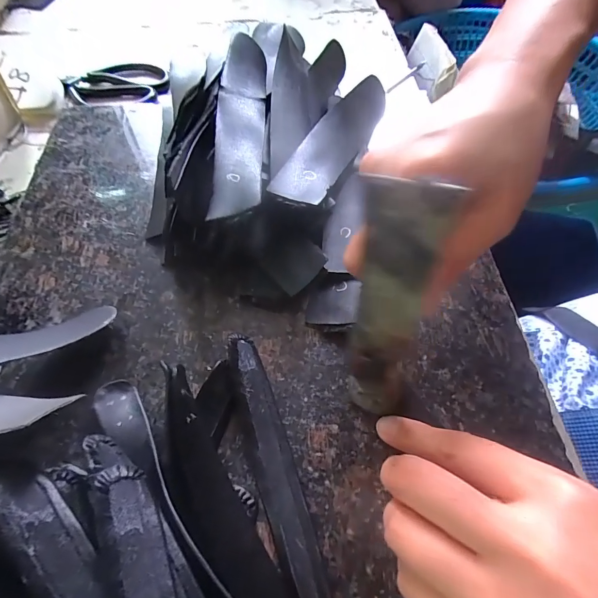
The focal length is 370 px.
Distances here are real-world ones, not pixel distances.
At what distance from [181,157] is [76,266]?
0.377 ft

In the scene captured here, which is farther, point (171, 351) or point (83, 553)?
point (171, 351)

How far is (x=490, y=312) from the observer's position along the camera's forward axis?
9.66 inches

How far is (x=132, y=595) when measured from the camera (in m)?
0.14

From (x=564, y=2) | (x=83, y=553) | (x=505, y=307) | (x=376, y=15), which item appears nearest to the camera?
(x=83, y=553)

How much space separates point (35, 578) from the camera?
0.14 metres

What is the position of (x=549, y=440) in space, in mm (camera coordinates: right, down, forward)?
(139, 78, 203)

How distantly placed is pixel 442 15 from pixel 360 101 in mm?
680

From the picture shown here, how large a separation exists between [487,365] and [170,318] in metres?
0.20

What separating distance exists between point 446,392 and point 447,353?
0.083ft

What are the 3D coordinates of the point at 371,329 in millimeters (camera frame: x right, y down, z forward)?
(25, 11, 127)

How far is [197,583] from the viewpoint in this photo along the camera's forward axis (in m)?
0.15

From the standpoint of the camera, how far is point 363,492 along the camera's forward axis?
0.630ft

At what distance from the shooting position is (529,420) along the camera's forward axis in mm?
209

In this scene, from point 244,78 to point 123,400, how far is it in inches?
9.71

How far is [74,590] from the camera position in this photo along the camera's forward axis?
139 mm

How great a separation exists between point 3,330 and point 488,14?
100.3cm

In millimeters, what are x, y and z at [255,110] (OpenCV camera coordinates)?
(-32, -138, 269)

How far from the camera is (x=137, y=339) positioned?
23.6 cm

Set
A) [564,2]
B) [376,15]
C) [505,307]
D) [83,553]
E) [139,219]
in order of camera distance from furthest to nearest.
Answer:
1. [376,15]
2. [139,219]
3. [505,307]
4. [564,2]
5. [83,553]

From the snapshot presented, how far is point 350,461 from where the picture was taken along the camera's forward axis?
0.20 metres

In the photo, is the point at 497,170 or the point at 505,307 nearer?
the point at 497,170

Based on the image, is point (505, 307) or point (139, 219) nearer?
point (505, 307)
